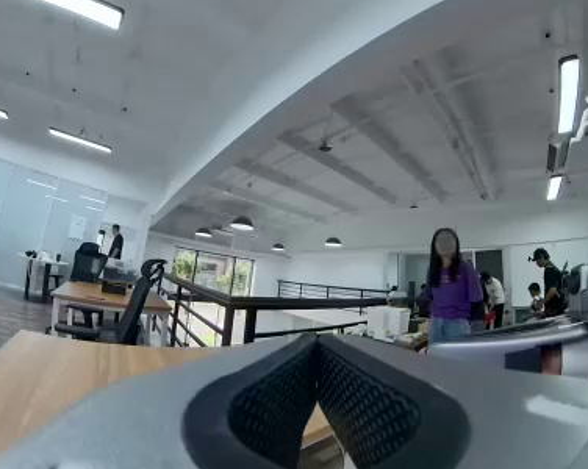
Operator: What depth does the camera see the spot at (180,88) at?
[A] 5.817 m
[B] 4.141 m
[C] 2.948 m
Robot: C
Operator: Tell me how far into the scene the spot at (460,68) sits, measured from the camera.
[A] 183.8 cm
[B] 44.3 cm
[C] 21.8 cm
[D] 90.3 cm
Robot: A
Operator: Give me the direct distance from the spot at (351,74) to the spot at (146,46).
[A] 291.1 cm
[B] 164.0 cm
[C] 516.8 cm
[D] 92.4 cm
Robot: A
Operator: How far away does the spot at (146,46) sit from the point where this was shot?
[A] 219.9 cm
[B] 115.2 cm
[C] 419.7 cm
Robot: A
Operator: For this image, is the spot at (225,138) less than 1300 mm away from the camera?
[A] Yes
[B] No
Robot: B
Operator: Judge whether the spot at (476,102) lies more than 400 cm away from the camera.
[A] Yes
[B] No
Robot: B
